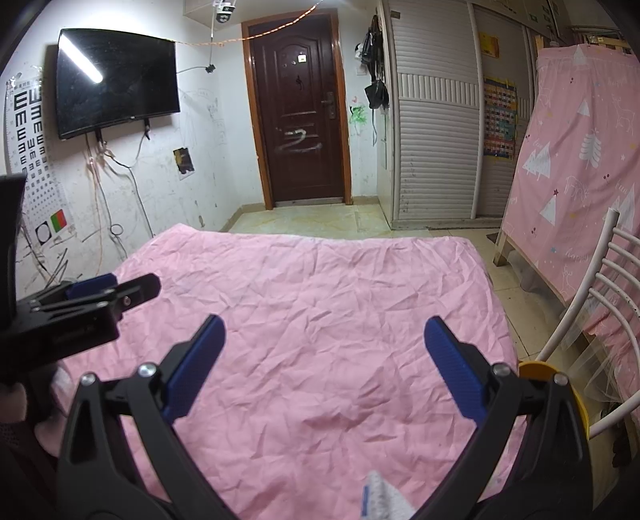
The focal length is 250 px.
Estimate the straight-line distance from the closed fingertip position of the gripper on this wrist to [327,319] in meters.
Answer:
0.105

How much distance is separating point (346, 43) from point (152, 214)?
209.0 cm

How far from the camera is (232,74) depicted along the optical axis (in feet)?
5.854

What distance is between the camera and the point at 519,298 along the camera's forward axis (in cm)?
112.4

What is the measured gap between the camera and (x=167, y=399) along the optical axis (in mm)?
56

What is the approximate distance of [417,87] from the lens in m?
1.346

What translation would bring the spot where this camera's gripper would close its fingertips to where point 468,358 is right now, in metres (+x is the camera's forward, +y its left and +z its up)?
(-0.056, -0.052, -0.003)

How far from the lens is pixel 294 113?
2.067 meters

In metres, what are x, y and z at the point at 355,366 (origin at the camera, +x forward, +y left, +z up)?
(0.181, -0.025, -0.091)

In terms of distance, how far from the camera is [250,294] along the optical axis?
0.883 feet

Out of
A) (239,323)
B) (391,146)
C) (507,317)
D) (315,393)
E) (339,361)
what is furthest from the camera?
(391,146)

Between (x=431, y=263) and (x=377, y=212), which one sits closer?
(x=431, y=263)

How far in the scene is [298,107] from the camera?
2.035m

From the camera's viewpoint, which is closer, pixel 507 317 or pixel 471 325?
pixel 471 325

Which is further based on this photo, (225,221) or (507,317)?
(225,221)

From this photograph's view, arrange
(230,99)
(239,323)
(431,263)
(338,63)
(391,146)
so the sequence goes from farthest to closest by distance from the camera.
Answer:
(230,99) → (338,63) → (391,146) → (431,263) → (239,323)

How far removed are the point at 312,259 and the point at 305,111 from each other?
220.3cm

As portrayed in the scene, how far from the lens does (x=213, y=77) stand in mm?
1705

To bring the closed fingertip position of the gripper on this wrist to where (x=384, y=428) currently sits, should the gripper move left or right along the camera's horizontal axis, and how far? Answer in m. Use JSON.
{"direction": "right", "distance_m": 0.041}

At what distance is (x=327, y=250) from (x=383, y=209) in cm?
198.3

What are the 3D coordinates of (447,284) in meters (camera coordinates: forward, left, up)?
(0.242, -0.134, -0.034)

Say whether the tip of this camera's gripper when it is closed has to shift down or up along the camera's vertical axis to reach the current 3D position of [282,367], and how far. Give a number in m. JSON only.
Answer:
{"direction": "down", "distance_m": 0.058}

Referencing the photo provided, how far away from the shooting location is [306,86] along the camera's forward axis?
6.310ft

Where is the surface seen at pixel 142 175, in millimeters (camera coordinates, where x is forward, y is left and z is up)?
(1063, 1021, 432)

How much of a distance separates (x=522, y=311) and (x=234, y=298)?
1.495 metres

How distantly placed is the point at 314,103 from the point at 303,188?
88.3cm

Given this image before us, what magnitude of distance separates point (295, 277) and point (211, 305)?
105 millimetres
